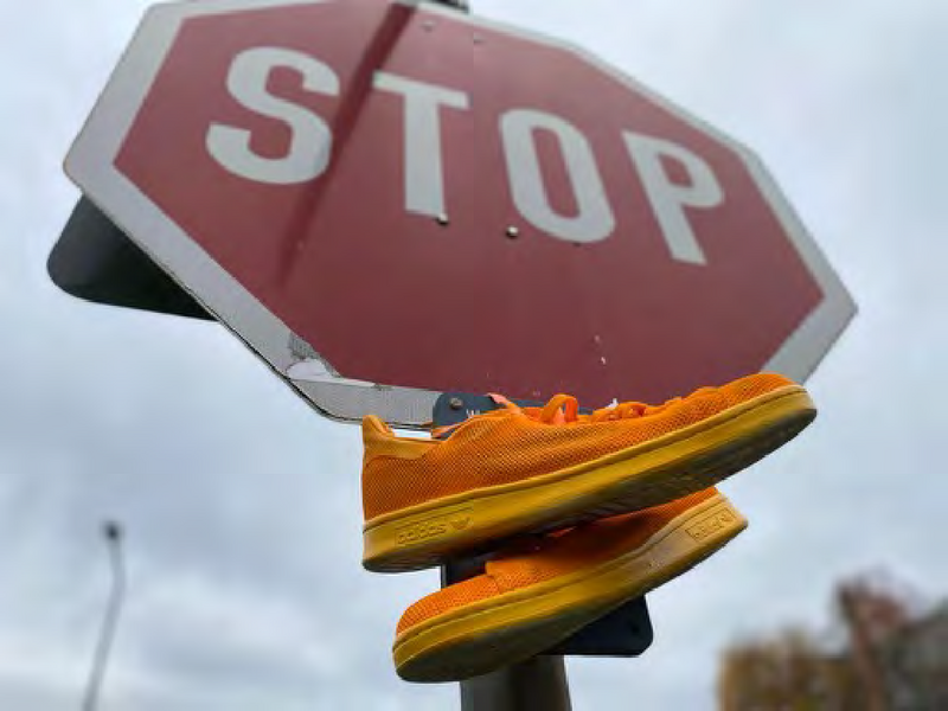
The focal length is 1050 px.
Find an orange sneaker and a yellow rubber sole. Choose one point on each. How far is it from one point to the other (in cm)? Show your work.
Orange sneaker: pixel (558, 467), depth: about 62.4 cm
Yellow rubber sole: pixel (587, 485), depth: about 60.4 cm
Gap in the image plane: about 1.7 cm
Depth gap = 62.4 - 60.4 = 2.0 cm
Distance = sqrt(gap in the image plane^2 + depth gap^2) = sqrt(1.7^2 + 2.0^2) = 2.6 cm
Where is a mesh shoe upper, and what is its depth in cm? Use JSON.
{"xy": [526, 444], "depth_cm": 63.9}
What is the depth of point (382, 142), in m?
0.87
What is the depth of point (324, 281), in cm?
75.5
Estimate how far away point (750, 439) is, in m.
0.59
